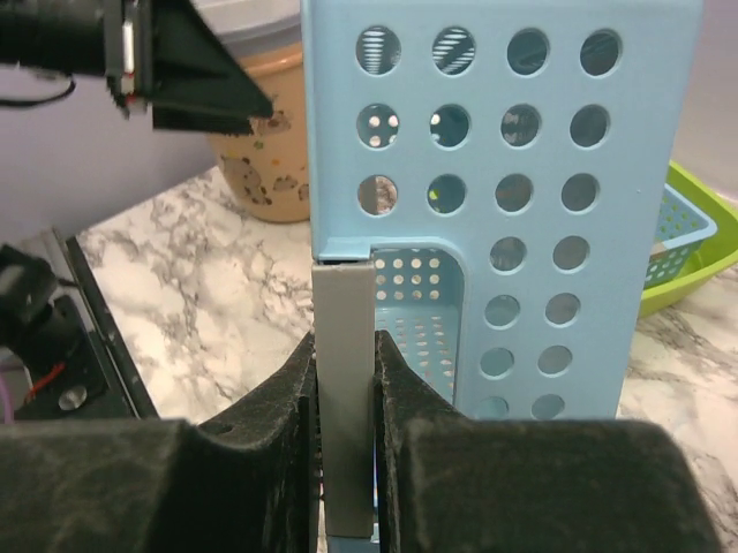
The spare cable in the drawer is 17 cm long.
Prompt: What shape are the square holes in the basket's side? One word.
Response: Round

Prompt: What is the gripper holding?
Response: It is holding the edge of a light blue plastic basket with holes in it.

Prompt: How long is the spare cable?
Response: The spare cable is 17 cm long.

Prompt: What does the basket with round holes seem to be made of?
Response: It seems to be made of plastic.

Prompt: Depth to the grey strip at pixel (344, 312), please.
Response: 99mm

